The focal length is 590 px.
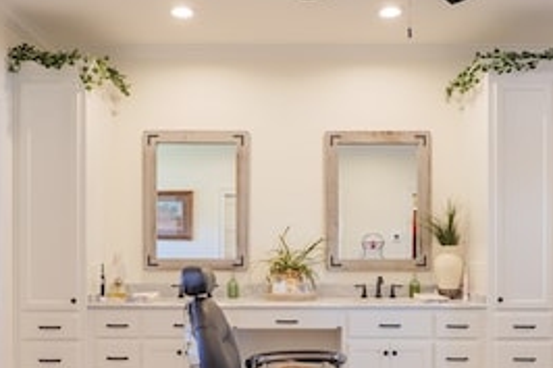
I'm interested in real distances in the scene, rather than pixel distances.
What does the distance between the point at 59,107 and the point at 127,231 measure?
999mm

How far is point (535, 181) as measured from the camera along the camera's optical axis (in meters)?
3.73

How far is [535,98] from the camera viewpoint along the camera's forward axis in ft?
12.4

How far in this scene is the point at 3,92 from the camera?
12.0 ft

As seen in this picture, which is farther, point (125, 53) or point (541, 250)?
point (125, 53)

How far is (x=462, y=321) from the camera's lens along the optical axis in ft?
11.9

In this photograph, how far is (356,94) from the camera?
4343mm

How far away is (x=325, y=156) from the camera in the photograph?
14.1ft

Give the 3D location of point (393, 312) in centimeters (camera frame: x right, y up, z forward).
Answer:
(75, -83, 366)

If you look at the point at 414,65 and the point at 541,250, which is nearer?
the point at 541,250

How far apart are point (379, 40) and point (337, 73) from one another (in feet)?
1.21

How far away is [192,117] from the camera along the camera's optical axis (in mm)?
4326

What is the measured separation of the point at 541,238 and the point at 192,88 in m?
2.60

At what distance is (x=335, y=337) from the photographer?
12.8ft

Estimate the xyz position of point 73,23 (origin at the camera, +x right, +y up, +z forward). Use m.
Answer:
(-1.32, 1.03, 3.99)

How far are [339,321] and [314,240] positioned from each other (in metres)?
0.74

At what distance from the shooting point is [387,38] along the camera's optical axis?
4198mm

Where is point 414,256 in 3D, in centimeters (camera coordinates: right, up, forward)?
(100, -53, 417)

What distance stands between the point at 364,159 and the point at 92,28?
6.79ft

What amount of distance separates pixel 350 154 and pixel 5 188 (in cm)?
230
